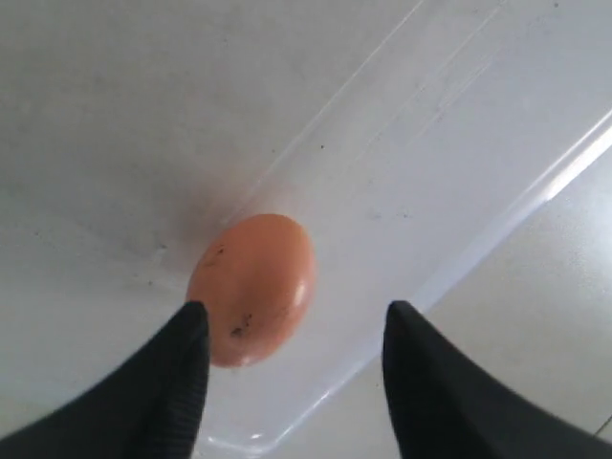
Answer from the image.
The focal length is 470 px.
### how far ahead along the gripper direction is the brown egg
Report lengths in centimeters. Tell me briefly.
Depth-wise, along the approach, the brown egg lies in front of the fingers by 3.6cm.

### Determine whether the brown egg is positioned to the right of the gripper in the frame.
no

